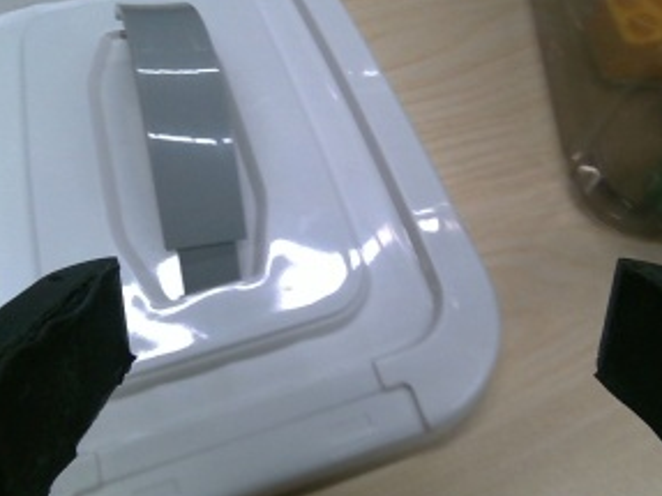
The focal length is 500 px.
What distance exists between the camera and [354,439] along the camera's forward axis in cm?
13.4

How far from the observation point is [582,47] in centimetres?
22.3

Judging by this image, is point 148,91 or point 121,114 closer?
point 148,91

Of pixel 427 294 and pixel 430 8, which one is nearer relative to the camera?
pixel 427 294

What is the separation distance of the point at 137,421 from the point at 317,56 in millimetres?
154

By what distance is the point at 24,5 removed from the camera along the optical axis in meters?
0.21

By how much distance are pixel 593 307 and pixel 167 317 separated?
13.8 cm

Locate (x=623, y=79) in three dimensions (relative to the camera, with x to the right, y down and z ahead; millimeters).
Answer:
(121, -70, 209)

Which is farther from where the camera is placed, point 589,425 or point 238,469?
point 589,425

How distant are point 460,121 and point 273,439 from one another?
142mm

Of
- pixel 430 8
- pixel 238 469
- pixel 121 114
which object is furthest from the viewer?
pixel 430 8

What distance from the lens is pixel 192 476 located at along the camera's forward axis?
0.13 metres

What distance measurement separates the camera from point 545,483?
5.59 inches

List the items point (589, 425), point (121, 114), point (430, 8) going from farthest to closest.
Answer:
point (430, 8) > point (121, 114) > point (589, 425)

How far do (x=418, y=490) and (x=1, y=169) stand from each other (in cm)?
17.5

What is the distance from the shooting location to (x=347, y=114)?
19.5 cm

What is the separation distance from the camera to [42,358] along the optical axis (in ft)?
0.21

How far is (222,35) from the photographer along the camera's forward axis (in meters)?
0.21

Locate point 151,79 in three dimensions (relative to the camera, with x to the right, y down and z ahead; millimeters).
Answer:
(-53, -49, 146)

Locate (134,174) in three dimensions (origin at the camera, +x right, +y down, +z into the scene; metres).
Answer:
(-0.070, -0.026, 0.177)

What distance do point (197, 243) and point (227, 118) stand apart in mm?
38

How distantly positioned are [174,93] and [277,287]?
0.07 m

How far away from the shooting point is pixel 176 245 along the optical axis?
0.469ft
